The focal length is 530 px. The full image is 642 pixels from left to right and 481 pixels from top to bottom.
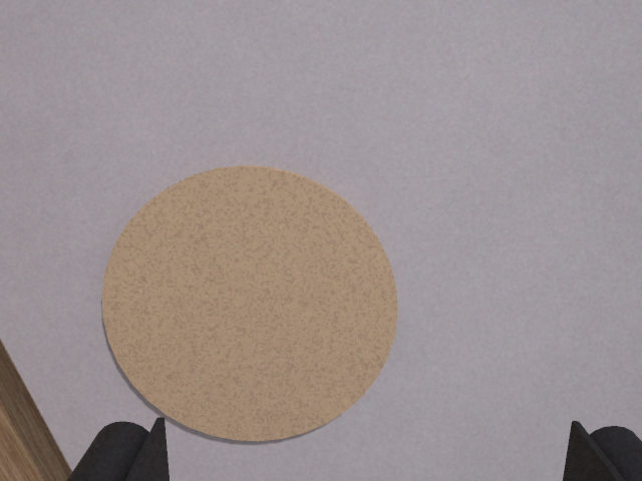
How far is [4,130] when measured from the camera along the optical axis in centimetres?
16.6

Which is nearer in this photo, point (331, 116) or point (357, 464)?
point (331, 116)

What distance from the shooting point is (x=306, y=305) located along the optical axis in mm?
178

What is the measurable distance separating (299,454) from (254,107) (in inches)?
5.03

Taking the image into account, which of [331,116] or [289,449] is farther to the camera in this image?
[289,449]

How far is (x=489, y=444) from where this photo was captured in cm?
19.9

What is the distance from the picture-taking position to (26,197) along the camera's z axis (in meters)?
0.171

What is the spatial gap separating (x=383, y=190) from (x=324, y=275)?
34mm

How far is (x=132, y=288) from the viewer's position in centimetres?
17.6

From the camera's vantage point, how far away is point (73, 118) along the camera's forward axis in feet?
0.541

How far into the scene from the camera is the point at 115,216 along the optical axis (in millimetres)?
173

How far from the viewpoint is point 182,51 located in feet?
0.525

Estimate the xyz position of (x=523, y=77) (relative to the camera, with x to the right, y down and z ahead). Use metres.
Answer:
(0.063, -0.051, 0.164)

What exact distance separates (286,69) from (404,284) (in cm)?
8.1

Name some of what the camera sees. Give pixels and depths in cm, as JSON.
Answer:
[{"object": "coaster", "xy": [250, 303], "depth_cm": 17.8}]

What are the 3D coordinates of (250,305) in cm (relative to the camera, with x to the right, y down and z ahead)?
(-2.4, 2.2, 17.8)
